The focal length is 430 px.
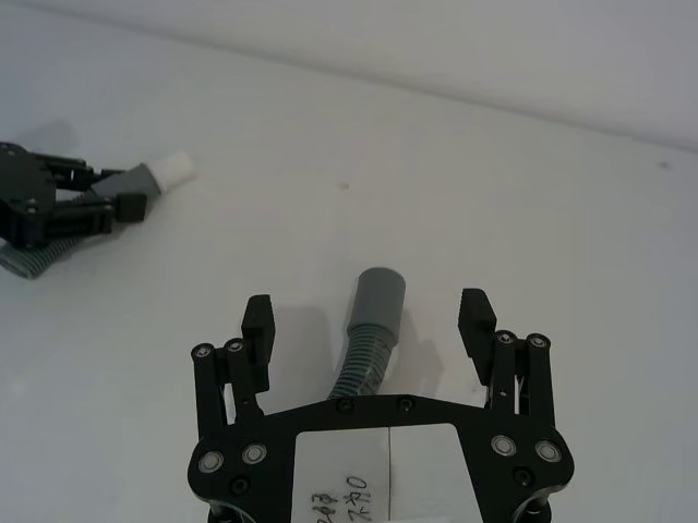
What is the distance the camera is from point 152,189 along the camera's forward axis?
298 millimetres

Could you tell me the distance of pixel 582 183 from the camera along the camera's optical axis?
0.347m

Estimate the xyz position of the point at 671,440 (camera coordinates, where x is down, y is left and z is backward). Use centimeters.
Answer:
(9.5, -16.8, -22.3)

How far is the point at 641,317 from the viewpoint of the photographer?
0.888 feet

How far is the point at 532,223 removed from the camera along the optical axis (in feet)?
1.040

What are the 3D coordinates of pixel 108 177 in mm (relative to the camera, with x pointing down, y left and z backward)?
(-56, 162, -284)

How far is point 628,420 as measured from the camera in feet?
0.750

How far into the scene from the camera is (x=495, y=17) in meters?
0.337

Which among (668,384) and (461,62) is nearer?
(668,384)

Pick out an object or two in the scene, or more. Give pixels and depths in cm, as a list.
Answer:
- collar (378, 293): 23.7 cm

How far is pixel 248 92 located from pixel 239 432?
1.216ft

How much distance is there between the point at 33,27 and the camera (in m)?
0.468

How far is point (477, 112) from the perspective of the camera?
1.307ft

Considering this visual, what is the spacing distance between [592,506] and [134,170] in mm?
333

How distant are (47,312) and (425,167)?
0.283m

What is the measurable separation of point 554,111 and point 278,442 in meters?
0.381

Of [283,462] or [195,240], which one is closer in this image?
[283,462]

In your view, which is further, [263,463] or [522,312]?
[522,312]
